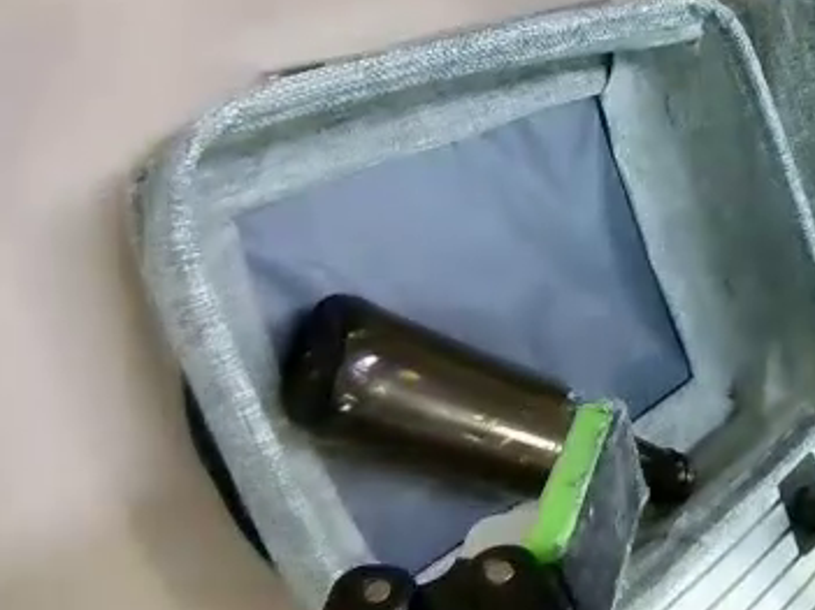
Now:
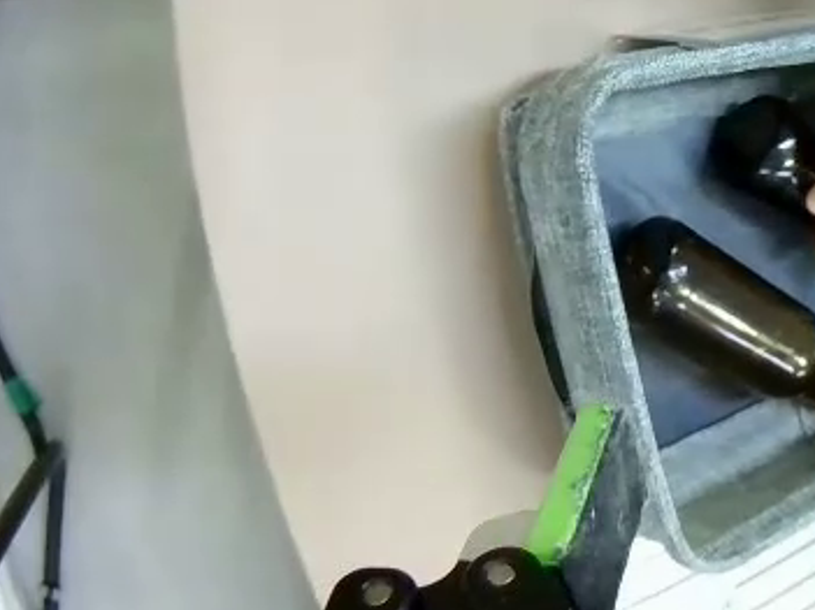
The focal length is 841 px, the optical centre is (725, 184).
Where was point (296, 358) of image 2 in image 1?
out of view
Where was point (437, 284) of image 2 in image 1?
[84, 417]
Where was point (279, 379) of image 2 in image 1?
out of view
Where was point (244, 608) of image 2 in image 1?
out of view
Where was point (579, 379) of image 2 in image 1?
[259, 521]
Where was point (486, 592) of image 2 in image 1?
on the gripper
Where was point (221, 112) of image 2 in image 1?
out of view
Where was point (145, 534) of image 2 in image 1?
out of view
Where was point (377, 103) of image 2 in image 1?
out of view
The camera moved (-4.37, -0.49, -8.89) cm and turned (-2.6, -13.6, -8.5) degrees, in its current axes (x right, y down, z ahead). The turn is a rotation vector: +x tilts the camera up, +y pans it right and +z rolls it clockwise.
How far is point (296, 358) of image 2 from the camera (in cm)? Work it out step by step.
Same point in image 1: out of view, so can't triangulate
Depth by eye ~ 32.6 cm
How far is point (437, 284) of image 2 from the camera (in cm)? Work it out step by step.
Same point in image 1: (84, 417)
Lens distortion: too large to triangulate
Depth by eye ~ 36.6 cm
